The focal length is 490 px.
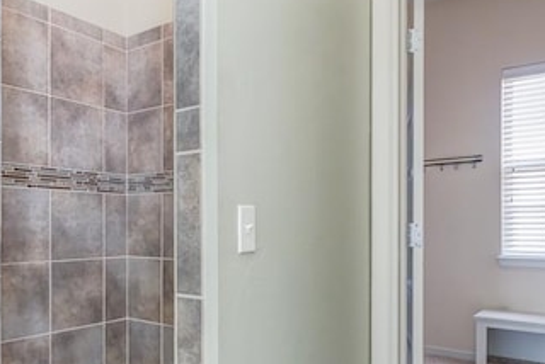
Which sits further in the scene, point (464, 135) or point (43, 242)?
point (464, 135)

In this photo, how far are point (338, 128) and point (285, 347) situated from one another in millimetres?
794

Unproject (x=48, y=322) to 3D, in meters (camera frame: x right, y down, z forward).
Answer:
(-1.07, 0.67, 2.12)

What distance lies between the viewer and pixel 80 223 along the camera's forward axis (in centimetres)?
234

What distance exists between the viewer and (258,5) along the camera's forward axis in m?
1.37

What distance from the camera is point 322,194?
168 cm

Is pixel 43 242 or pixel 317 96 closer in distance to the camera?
pixel 317 96

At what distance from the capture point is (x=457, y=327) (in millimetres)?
4644

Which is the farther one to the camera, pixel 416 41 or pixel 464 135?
pixel 464 135

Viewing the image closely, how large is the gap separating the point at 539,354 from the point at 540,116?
1916 mm

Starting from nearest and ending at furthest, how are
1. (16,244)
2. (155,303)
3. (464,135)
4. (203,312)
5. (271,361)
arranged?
(203,312), (271,361), (16,244), (155,303), (464,135)

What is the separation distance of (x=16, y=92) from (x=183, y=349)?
1.56 metres

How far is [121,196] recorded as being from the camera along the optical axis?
102 inches

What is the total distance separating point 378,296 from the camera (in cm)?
198

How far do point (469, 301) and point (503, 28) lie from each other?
2326 mm

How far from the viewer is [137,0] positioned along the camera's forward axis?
2.70m

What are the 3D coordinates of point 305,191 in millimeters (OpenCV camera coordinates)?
(91, 34, 1572)

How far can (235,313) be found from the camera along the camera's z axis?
46.9 inches

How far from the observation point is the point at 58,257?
7.24 ft

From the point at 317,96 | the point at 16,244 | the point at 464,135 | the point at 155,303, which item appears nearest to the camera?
the point at 317,96

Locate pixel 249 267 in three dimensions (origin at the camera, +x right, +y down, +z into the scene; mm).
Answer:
(-65, 225, 1259)

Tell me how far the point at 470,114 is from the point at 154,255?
338cm

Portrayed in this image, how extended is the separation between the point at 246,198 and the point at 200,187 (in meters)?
0.16
